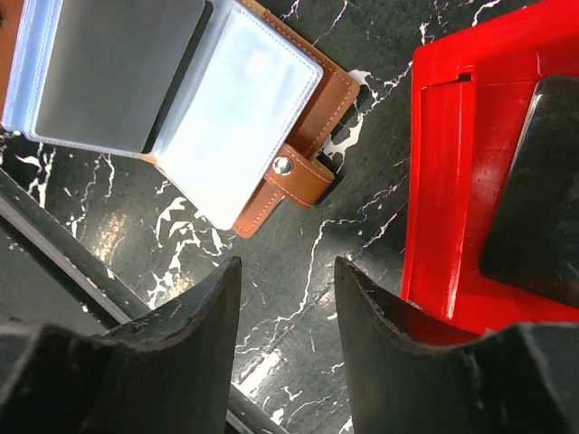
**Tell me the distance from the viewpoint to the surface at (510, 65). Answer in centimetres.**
11.8

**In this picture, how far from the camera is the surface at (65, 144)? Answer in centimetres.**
15.7

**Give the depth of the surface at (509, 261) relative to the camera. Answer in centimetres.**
15.5

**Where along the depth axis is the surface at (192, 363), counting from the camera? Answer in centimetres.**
7.6

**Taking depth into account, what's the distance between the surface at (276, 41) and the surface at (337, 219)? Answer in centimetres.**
9.1

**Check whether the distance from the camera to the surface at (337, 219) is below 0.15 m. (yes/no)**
No.

